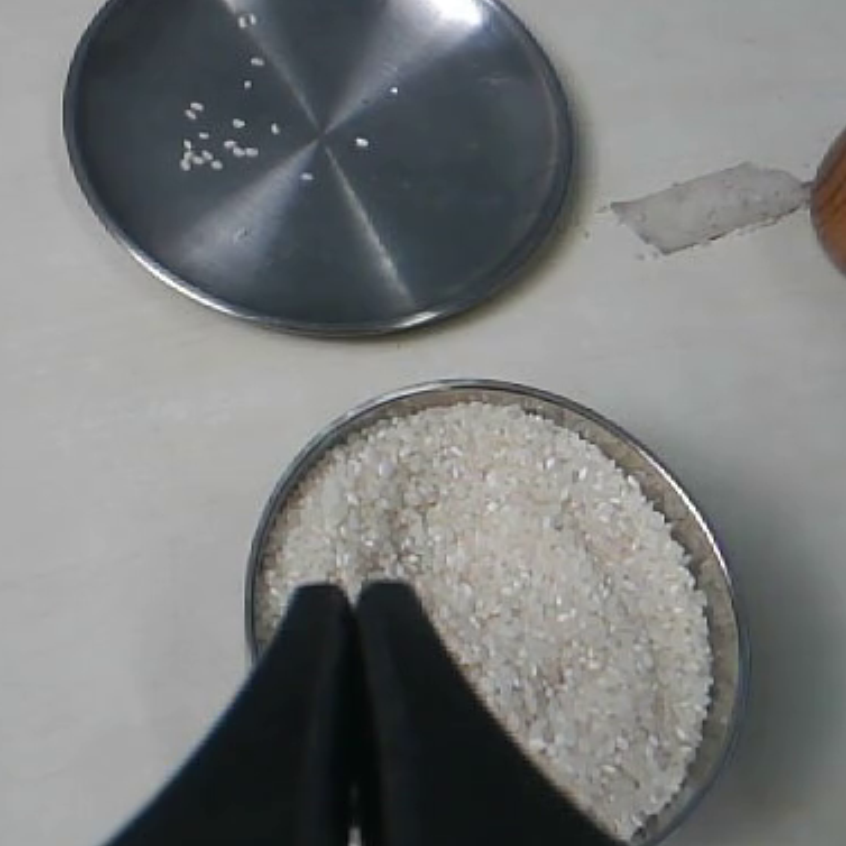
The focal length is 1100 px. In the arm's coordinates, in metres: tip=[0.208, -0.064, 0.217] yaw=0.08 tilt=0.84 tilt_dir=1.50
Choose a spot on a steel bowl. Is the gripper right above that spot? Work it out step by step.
Steel bowl: at (640, 463)
Spot straight below the gripper: (210, 837)
Error right in the image ≈ 0.118 m
Error up in the image ≈ 0.099 m
Image right, in the arm's axes = (cos(yaw), sin(yaw)) = (cos(0.08), sin(0.08)) = (0.997, 0.080)
Image up, in the arm's axes = (-sin(yaw), cos(yaw)) = (-0.080, 0.997)
Move = error right × image right + error up × image up = 0.118 × (0.997, 0.080) + 0.099 × (-0.080, 0.997) = (0.110, 0.108) m
New position = tip + move = (0.208, -0.064) + (0.110, 0.108) = (0.318, 0.044) m
Distance to move = √(0.110² + 0.108²) = 0.154 m
Lined up (within 0.02 m)? 0.154 ≥ 0.02, so no
